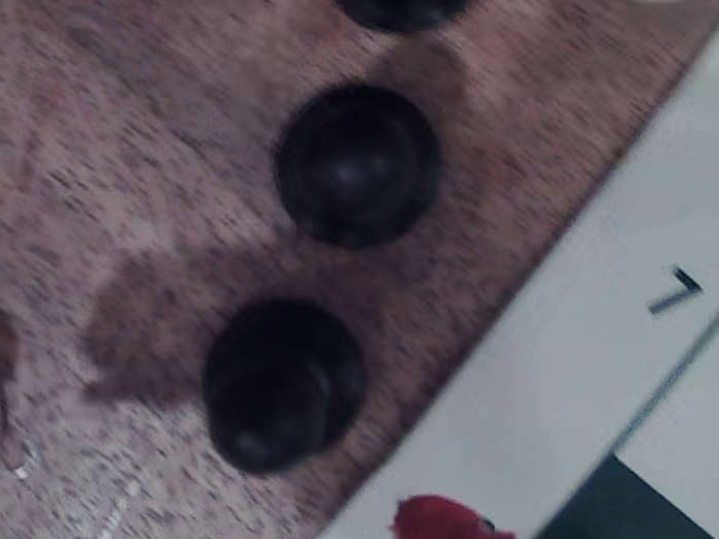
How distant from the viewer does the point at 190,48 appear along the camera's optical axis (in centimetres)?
14.2

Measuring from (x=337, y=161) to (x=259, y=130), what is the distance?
0.042 feet

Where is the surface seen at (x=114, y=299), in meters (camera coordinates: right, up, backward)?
(-0.028, -0.003, -0.145)

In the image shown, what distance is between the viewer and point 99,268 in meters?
0.145

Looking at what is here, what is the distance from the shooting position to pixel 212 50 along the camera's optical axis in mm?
142

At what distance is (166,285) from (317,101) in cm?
2.7

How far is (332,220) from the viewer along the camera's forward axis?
0.447 ft

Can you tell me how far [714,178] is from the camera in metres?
0.142

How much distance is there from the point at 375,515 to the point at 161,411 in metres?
0.028

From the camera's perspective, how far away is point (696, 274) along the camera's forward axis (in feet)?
0.470

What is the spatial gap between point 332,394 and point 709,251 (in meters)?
0.047

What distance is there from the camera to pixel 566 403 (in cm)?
14.5

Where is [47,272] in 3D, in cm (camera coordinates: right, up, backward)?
(-3.6, 0.0, -14.5)

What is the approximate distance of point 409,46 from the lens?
0.142 metres

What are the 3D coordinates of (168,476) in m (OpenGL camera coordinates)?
(-0.022, -0.024, -0.147)

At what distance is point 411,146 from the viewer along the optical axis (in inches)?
5.40

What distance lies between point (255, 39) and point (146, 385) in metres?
0.042
